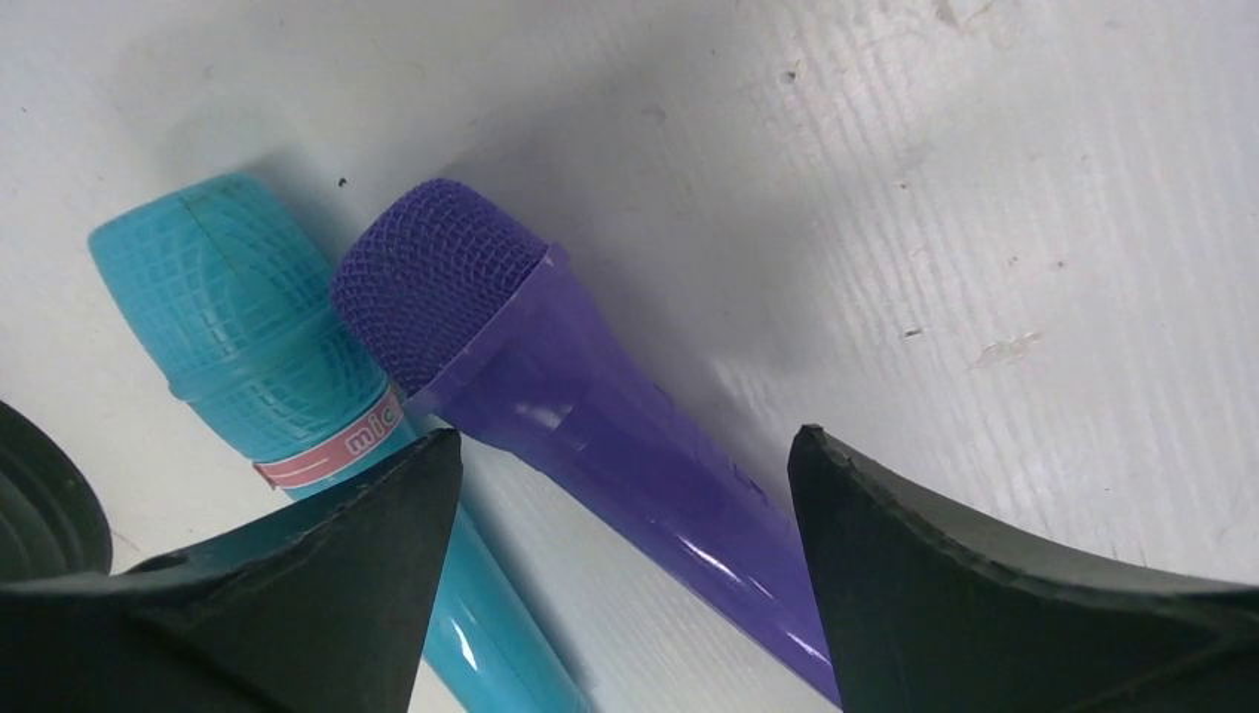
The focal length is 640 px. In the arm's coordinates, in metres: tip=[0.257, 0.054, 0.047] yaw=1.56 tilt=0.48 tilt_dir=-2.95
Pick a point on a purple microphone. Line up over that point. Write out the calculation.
Purple microphone: at (594, 401)
Spot straight below the gripper: (618, 432)
Error right in the image ≈ -0.005 m
Error up in the image ≈ 0.009 m
Image right, in the arm's axes = (cos(yaw), sin(yaw)) = (cos(1.56), sin(1.56)) = (0.011, 1.000)
Image up, in the arm's axes = (-sin(yaw), cos(yaw)) = (-1.000, 0.011)
Move = error right × image right + error up × image up = -0.005 × (0.011, 1.000) + 0.009 × (-1.000, 0.011) = (-0.009, -0.005) m
Goal = tip + move = (0.257, 0.054) + (-0.009, -0.005) = (0.248, 0.049) m
Length of the move = √((-0.009)² + (-0.005)²) = 0.010 m
Lined up to begin with (within 0.02 m)? 0.010 < 0.02, so yes
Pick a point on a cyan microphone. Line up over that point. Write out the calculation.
Cyan microphone: at (238, 327)
Spot straight below the gripper: (618, 432)
Error right in the image ≈ -0.079 m
Error up in the image ≈ 0.028 m
Image right, in the arm's axes = (cos(yaw), sin(yaw)) = (cos(1.56), sin(1.56)) = (0.011, 1.000)
Image up, in the arm's axes = (-sin(yaw), cos(yaw)) = (-1.000, 0.011)
Move = error right × image right + error up × image up = -0.079 × (0.011, 1.000) + 0.028 × (-1.000, 0.011) = (-0.029, -0.079) m
Goal = tip + move = (0.257, 0.054) + (-0.029, -0.079) = (0.228, -0.025) m
Length of the move = √((-0.029)² + (-0.079)²) = 0.084 m
Lined up to begin with (within 0.02 m)? 0.084 ≥ 0.02, so no
